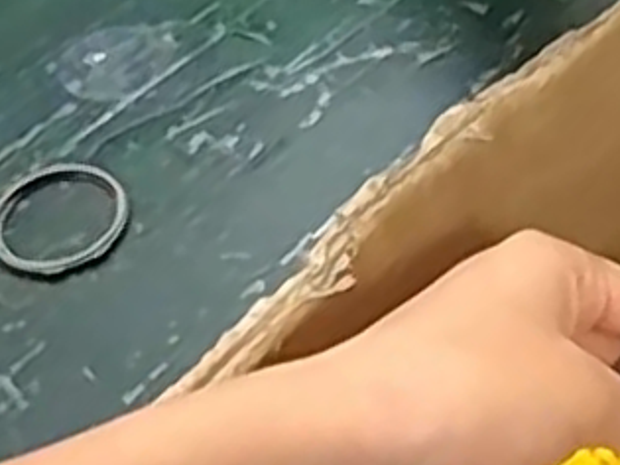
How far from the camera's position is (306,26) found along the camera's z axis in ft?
1.625

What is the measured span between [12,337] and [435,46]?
0.190 meters

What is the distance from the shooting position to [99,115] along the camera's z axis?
0.477 metres

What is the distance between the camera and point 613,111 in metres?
0.397

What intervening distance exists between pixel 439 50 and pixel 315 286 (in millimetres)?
176

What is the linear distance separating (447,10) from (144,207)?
0.146m

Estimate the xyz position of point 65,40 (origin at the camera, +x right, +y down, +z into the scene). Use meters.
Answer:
(-0.096, -0.077, 0.506)

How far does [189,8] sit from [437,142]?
0.187 m

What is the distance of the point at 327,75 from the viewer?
476 mm

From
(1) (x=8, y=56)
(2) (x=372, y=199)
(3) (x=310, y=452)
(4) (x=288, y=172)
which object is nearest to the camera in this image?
(3) (x=310, y=452)

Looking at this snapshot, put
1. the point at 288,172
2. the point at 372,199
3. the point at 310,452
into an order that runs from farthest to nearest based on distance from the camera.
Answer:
1. the point at 288,172
2. the point at 372,199
3. the point at 310,452

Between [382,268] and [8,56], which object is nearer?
[382,268]

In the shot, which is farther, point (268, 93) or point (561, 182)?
point (268, 93)

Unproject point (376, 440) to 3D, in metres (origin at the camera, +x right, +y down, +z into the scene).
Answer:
(0.015, 0.045, 0.268)

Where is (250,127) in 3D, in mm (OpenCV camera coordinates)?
(-22, -39, 463)

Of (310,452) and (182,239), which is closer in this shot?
(310,452)

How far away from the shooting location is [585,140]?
15.53 inches

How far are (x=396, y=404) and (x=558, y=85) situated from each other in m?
0.144

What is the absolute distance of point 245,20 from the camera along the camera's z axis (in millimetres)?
500

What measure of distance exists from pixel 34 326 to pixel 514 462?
19.4 centimetres

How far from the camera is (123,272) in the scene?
42.7 cm

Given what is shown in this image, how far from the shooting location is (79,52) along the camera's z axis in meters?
0.500

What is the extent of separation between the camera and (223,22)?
0.501 m
